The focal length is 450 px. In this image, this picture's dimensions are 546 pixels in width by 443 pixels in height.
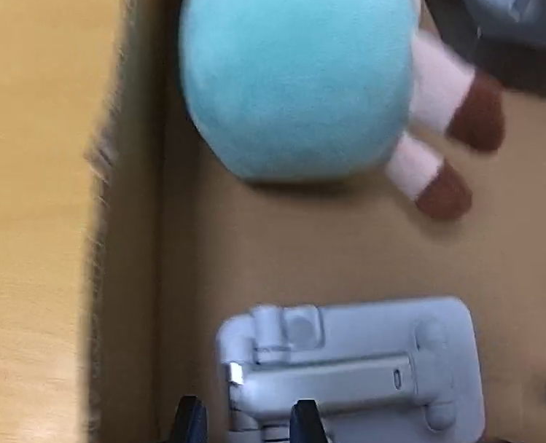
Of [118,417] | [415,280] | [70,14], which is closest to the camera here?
[118,417]

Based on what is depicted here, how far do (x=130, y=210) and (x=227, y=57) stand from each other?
0.061 m

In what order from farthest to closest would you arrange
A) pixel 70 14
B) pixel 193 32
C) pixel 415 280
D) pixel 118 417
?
pixel 70 14 > pixel 415 280 > pixel 193 32 > pixel 118 417

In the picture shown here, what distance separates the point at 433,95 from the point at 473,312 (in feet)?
0.354

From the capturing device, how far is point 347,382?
15.3cm

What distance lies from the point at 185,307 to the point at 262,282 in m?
0.035

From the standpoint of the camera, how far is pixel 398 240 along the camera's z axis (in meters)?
0.205

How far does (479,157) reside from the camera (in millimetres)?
229

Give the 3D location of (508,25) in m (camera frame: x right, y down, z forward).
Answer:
(0.134, -0.117, 0.214)

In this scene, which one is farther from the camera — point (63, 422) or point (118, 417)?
point (63, 422)

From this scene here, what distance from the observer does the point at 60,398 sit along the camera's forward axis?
6.98 inches

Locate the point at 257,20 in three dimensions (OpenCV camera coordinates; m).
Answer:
(-0.004, -0.067, 0.139)

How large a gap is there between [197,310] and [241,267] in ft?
0.088

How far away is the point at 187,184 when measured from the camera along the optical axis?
0.206 m

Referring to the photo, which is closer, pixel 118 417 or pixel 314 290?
pixel 118 417

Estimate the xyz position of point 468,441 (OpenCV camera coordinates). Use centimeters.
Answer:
(8.2, 8.6, 15.4)

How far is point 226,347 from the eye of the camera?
0.165 meters

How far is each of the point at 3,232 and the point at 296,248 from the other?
6.08 inches

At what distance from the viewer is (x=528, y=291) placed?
20.1 centimetres

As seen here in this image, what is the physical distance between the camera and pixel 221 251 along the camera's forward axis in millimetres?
196

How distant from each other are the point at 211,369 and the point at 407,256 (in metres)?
0.103

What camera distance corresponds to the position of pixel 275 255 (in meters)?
0.198
